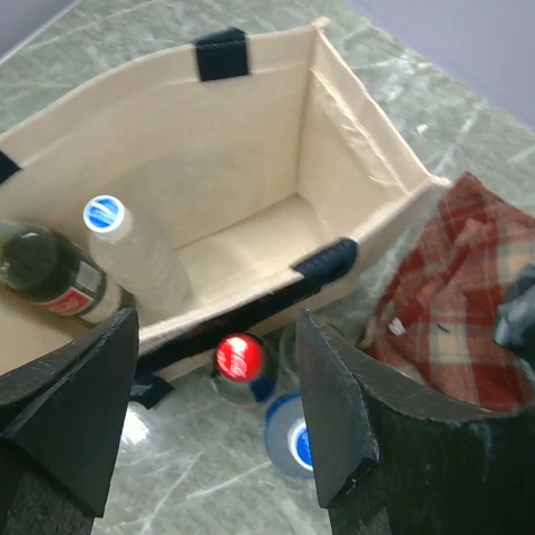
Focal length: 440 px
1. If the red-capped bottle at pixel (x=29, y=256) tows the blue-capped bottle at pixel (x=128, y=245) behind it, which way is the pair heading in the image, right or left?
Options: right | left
left
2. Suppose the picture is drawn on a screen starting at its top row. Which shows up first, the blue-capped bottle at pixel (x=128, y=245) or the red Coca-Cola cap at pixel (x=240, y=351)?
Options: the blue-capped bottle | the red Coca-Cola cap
the blue-capped bottle
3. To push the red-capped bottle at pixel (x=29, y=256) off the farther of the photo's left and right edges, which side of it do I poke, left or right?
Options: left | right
left
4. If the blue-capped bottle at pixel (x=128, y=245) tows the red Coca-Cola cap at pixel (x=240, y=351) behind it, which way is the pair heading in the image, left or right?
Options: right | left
left
